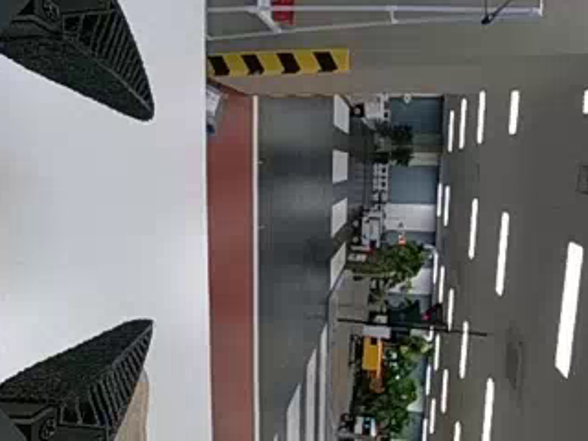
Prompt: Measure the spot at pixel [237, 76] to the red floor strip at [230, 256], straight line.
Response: 1.28m

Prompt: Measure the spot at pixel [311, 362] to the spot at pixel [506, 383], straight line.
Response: 2.75m

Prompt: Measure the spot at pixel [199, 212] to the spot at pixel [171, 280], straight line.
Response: 0.10m

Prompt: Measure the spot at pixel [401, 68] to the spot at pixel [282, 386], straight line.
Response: 3.45m

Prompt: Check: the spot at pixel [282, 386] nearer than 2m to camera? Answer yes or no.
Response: no

